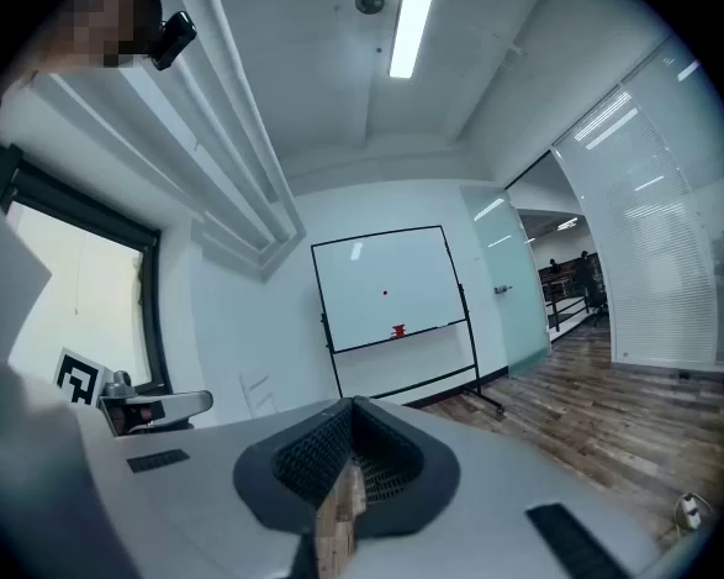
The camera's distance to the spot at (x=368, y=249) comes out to 1.6 m.
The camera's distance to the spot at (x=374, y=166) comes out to 2.3 m.
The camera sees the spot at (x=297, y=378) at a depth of 1.6 m.
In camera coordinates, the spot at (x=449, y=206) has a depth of 2.1 m.
